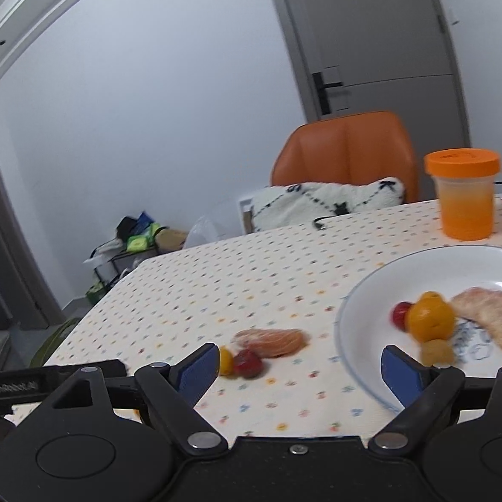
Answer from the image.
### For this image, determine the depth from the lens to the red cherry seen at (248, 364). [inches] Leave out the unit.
10.2

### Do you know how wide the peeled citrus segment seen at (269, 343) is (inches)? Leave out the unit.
1.0

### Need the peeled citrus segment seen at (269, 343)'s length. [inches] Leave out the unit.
2.6

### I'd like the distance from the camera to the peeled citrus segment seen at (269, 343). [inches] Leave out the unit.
10.8

